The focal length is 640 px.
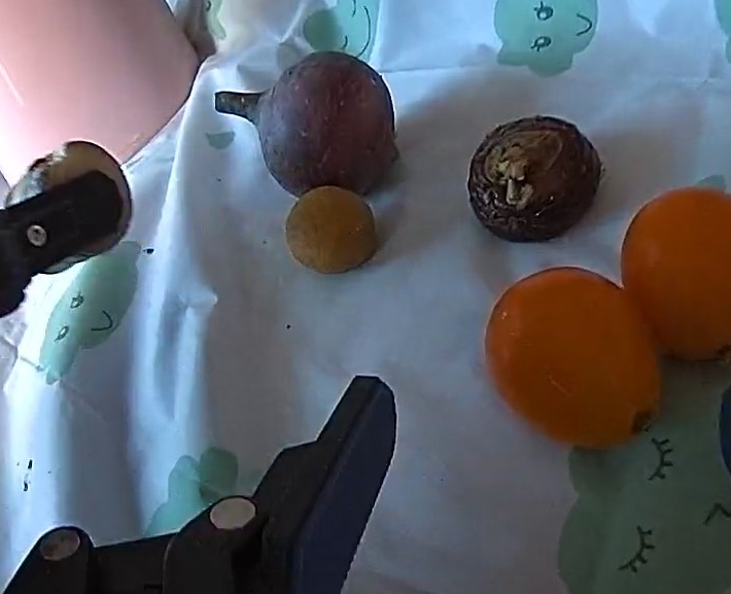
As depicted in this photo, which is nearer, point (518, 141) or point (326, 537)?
point (326, 537)

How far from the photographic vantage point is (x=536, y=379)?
0.121 metres

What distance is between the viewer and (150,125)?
0.317 metres

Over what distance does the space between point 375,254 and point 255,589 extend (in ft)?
0.436

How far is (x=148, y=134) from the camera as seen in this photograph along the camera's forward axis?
31.7 cm

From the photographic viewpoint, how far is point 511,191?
0.539ft

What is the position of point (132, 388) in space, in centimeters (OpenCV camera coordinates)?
(-7.8, 3.1, 19.7)

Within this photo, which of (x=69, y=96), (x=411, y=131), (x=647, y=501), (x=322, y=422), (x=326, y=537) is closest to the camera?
(x=326, y=537)

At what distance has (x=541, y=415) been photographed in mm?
122

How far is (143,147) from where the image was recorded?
12.29 inches

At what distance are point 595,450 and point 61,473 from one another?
157 millimetres

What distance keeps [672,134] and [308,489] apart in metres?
0.157

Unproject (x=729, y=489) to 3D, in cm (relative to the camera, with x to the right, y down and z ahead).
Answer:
(7.1, 4.2, 11.0)

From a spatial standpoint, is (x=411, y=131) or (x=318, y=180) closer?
(x=318, y=180)

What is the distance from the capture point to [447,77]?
0.239 meters

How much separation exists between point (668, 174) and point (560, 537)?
0.111m

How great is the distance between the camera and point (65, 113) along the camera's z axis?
29.1 centimetres

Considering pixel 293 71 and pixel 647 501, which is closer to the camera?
pixel 647 501

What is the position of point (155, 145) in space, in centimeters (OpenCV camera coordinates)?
(-10.9, -7.1, 30.3)

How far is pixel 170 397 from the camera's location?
0.604 ft

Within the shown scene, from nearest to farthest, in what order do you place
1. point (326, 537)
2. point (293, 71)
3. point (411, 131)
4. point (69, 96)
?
point (326, 537) < point (293, 71) < point (411, 131) < point (69, 96)

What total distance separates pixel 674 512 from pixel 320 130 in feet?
0.464

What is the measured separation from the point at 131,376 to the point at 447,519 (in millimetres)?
118
